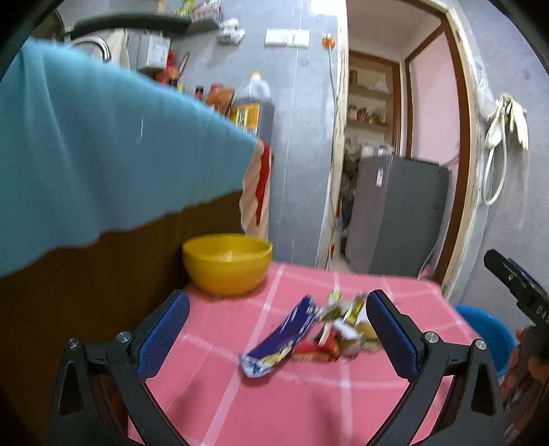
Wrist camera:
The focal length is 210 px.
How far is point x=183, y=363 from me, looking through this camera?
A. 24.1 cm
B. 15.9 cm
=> B
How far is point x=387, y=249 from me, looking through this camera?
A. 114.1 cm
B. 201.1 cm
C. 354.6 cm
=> A
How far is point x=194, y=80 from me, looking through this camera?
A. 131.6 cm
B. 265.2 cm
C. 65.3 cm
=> C
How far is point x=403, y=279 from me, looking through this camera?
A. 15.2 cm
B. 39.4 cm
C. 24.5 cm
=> B
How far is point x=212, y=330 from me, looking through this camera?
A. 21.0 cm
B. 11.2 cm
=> A
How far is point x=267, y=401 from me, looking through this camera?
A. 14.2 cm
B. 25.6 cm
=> A
